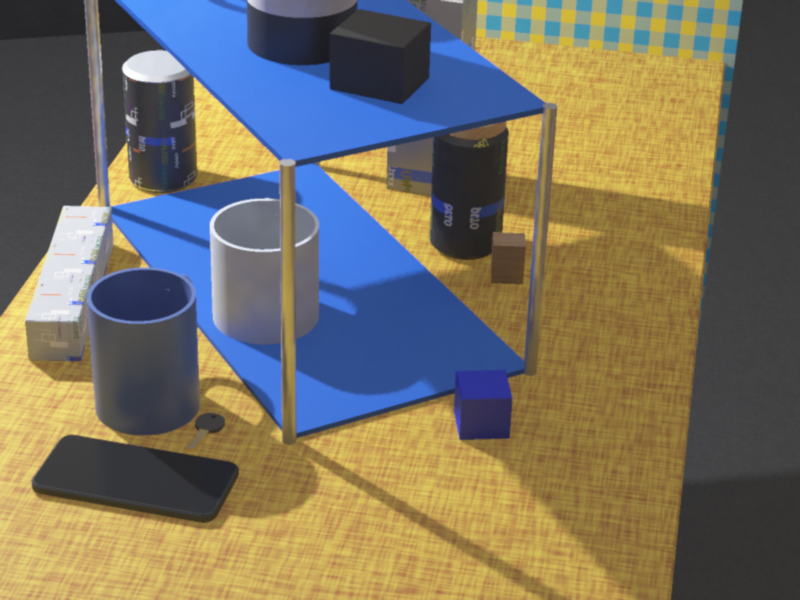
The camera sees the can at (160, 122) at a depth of 1.71 metres.
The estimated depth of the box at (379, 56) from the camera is 1.36 metres.
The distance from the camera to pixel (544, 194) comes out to 1.41 metres.
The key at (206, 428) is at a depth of 1.42 metres.
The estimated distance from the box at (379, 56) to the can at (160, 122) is 0.41 metres.
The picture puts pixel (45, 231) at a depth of 3.26 metres.
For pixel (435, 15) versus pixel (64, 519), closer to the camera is pixel (64, 519).
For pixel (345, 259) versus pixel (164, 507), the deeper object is pixel (345, 259).
